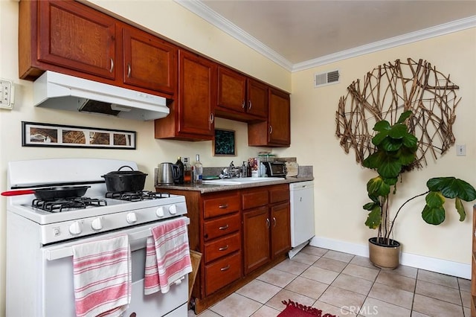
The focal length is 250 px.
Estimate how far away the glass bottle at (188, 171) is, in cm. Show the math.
Edges: (186, 157), (188, 183)
True span ~ 25.4 cm
Span in the image = sqrt((188 - 186)**2 + (183 - 157)**2) = 26 px
Distance = focal length * true span / span in the image = 250 * 25.4 / 26 = 244.2 cm
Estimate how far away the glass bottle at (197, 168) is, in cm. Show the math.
Edges: (198, 154), (198, 183)
True span ~ 30.7 cm
Span in the image = 183 - 154 = 29 px
Distance = focal length * true span / span in the image = 250 * 30.7 / 29 = 264.7 cm
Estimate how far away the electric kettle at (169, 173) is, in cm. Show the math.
Edges: (157, 172), (180, 172)
True span ~ 20.4 cm
Span in the image = 180 - 157 = 23 px
Distance = focal length * true span / span in the image = 250 * 20.4 / 23 = 221.7 cm
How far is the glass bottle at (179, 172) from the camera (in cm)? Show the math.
Edges: (179, 157), (178, 183)
True span ~ 24.6 cm
Span in the image = sqrt((179 - 178)**2 + (183 - 157)**2) = 26 px
Distance = focal length * true span / span in the image = 250 * 24.6 / 26 = 236.5 cm
